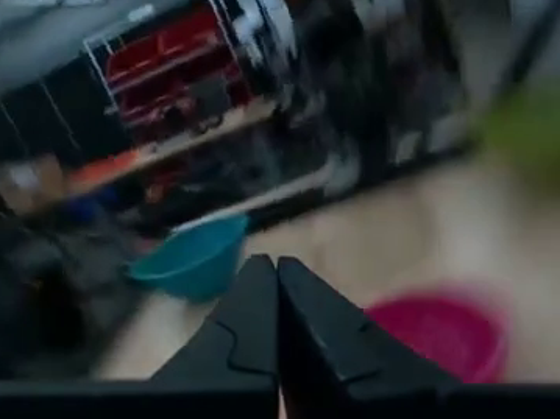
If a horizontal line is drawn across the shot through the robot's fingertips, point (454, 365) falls below it.
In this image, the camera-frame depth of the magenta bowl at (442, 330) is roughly 35 centimeters.
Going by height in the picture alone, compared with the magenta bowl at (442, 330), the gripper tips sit higher.
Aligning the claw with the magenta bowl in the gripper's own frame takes 13 centimeters right and 15 centimeters down.
